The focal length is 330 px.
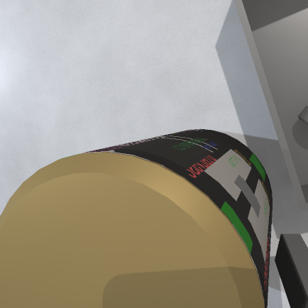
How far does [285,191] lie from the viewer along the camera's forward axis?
164 mm

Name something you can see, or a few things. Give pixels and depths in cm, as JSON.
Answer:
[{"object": "can", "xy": [138, 250], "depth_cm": 7.3}]

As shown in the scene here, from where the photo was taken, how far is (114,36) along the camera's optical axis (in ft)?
0.612

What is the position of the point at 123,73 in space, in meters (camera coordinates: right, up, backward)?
(-0.017, 0.045, -0.187)

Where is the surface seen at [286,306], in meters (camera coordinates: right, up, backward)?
(0.070, -0.081, -0.171)

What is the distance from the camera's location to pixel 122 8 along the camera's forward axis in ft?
0.600

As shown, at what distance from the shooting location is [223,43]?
167mm

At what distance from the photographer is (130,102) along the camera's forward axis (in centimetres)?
18.8

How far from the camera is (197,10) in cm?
16.9

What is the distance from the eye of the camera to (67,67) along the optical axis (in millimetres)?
199

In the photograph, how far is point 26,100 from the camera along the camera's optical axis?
0.213 meters
